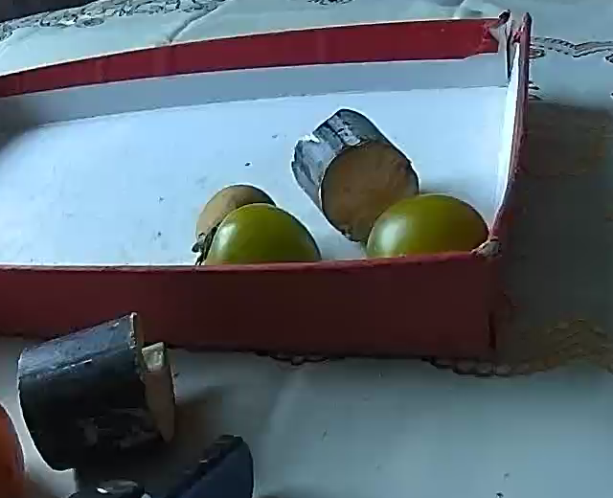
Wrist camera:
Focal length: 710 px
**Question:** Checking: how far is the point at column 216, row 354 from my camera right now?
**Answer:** ~0.209 meters

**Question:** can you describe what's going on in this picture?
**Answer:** a shallow red and white box sits on a pale cloth with two shiny green round objects, a brownish round one and a silvery cylinder with a brown end inside it. in front of the box there are some dark objects, and a bit of something orange-red shows at the left edge.

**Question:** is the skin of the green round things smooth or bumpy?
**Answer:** smooth and shiny

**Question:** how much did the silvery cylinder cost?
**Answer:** can't tell from the photo

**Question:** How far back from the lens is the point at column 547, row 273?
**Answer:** ~0.215 meters

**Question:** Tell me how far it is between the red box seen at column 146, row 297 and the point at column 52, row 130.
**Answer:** ~0.234 meters

